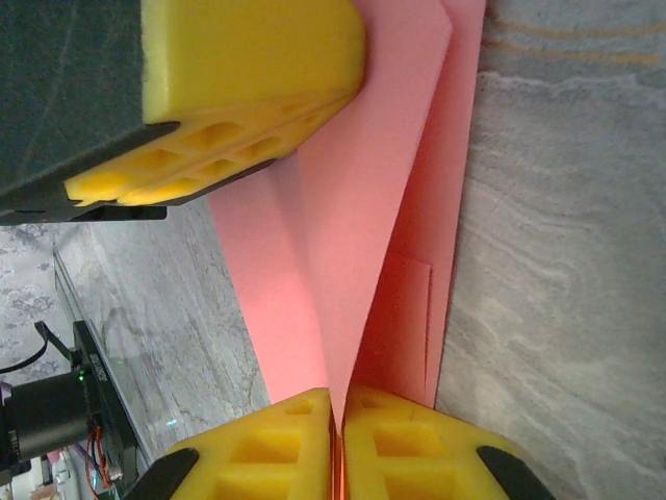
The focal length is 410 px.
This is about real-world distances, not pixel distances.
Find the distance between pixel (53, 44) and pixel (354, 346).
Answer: 7.6 cm
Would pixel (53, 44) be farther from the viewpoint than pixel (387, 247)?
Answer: nope
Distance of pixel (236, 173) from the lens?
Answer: 10.6 cm
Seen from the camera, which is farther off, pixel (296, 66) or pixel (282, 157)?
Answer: pixel (282, 157)
